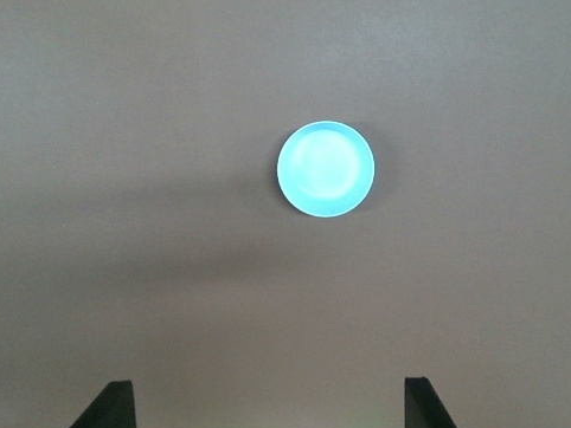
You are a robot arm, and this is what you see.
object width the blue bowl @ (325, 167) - 12 cm
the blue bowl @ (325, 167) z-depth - 60 cm
